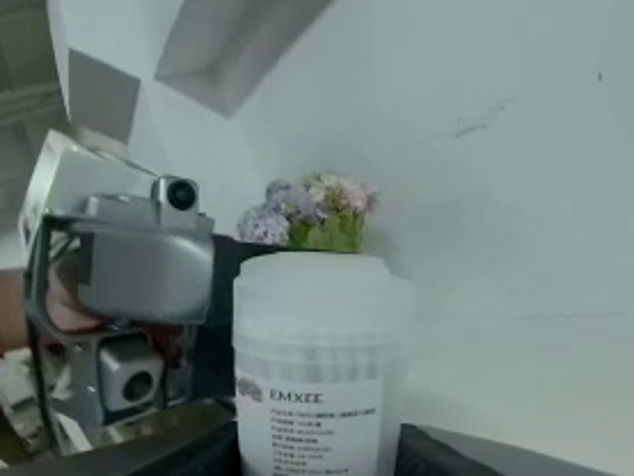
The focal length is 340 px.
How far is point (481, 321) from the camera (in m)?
0.507
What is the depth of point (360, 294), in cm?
8.0
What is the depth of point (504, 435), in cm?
28.4
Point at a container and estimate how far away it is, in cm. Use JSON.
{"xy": [323, 326], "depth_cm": 7.6}
